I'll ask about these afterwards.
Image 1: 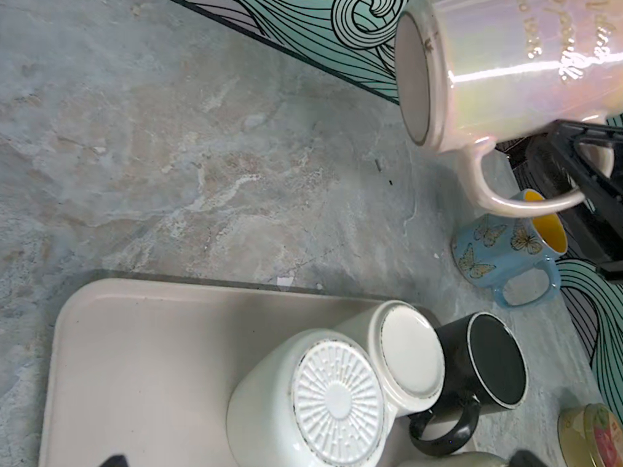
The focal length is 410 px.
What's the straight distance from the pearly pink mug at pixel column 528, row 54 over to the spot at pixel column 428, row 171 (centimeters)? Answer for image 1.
42.3
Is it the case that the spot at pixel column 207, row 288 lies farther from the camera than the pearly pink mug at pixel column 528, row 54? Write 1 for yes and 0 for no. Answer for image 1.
1
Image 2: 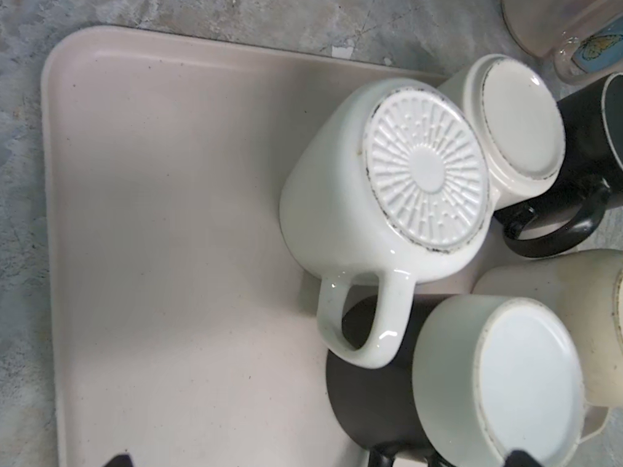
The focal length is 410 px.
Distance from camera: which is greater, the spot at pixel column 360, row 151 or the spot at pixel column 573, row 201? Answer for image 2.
spot at pixel column 573, row 201
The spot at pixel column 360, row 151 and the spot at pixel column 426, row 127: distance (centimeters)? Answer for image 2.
4.2
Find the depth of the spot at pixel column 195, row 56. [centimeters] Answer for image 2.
24.0
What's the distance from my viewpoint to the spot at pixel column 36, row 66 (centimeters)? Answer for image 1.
34.6
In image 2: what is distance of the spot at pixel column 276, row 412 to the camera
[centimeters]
22.3
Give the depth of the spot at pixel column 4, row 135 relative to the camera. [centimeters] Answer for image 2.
19.7
